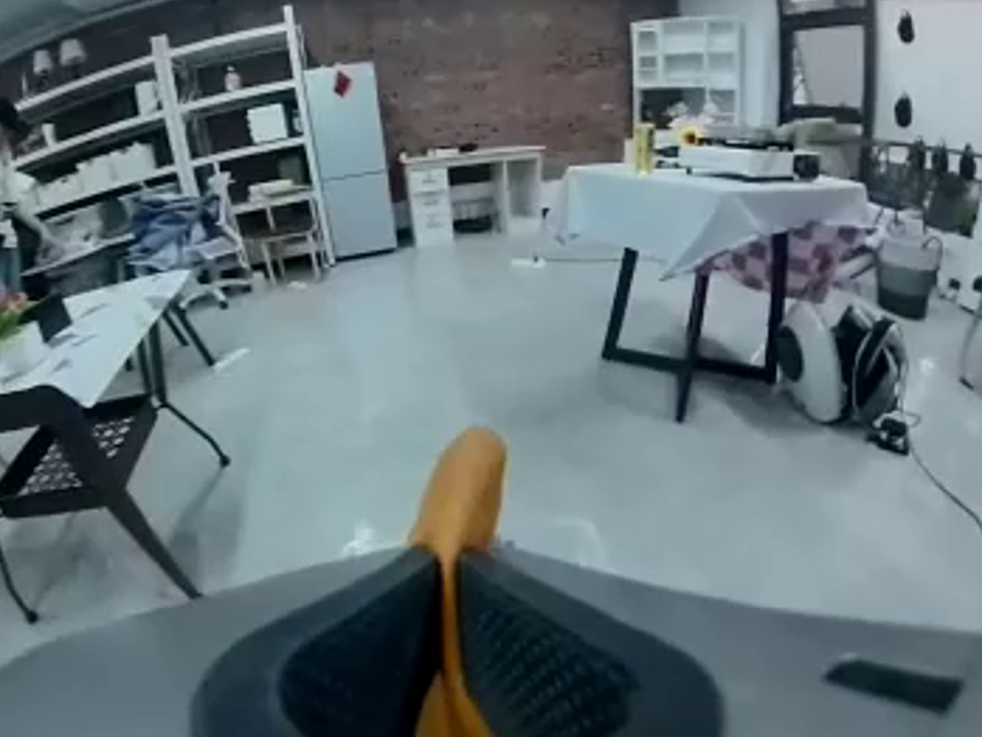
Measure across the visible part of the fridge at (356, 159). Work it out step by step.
Real span ≈ 55.9 cm
Endpoints: (316, 165), (386, 155)
Apparent span = √((386 - 316)² + (165 - 155)²) = 71 px
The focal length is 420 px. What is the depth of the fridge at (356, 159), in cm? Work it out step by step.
Distance = focal length × real span / apparent span = 420 × 55.9 / 71 = 330.7 cm
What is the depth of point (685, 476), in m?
1.086
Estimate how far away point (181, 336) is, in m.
2.303
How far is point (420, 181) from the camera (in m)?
3.436
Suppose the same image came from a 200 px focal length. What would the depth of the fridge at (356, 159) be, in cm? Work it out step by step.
Distance = focal length × real span / apparent span = 200 × 55.9 / 71 = 157.5 cm
